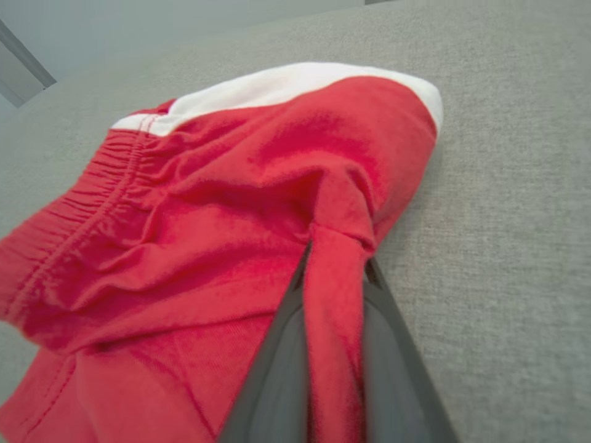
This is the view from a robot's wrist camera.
Between the spot at pixel (543, 71) and the spot at pixel (103, 98), the lens is nearest to the spot at pixel (543, 71).
The camera is separated from the spot at pixel (512, 349) by 8.6 centimeters.
Of the spot at pixel (470, 422) and the spot at pixel (530, 104), the camera is farther from the spot at pixel (530, 104).
Measured from the camera, the spot at pixel (499, 311) is 9.3 centimeters away.
From the viewpoint of this photo, the spot at pixel (10, 102) is 89.9 centimeters away.
Taking depth into account, the spot at pixel (103, 98) and the spot at pixel (530, 104) are 37.1 centimeters apart.
